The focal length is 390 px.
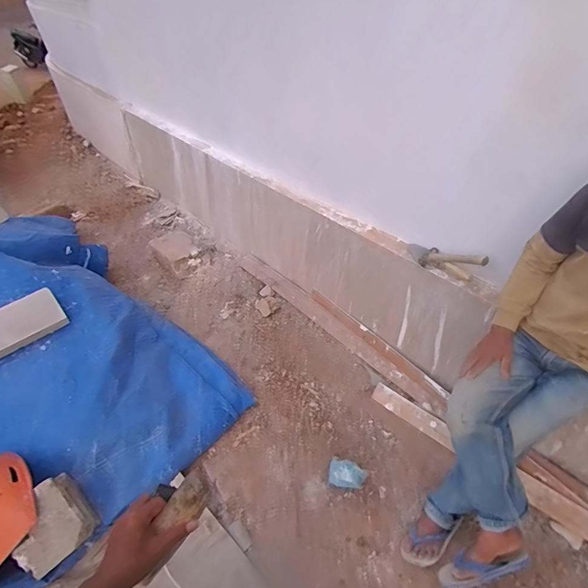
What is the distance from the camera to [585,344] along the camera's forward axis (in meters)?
1.009

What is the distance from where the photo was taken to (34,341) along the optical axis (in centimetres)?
216.0

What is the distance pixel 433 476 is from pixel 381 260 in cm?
94.0

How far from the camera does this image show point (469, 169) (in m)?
1.584

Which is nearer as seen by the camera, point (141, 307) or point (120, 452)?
point (120, 452)

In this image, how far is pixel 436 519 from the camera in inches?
52.35

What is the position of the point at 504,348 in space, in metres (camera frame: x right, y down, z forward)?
(0.599, 0.157, 1.119)

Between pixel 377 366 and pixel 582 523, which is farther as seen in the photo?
pixel 377 366

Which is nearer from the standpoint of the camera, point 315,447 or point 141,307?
point 315,447

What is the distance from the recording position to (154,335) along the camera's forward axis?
7.563ft

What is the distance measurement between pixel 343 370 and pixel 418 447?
0.557m

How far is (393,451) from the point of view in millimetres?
1633

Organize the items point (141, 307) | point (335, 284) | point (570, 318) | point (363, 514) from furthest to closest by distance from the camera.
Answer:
point (141, 307), point (335, 284), point (363, 514), point (570, 318)

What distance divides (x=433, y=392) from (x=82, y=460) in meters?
1.595

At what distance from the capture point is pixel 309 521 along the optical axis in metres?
1.439

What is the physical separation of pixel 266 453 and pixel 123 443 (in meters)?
0.634

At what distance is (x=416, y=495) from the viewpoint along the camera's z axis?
147.3 cm

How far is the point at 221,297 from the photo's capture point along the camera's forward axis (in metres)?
2.844

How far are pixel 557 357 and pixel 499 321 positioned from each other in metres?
0.171

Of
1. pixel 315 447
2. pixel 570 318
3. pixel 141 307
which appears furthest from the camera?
pixel 141 307

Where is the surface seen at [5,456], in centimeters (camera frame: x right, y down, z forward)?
(-117.2, 66.0, 158.7)

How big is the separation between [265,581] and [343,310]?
1360mm

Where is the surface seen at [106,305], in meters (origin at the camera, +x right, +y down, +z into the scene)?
(-1.151, 0.071, 2.419)
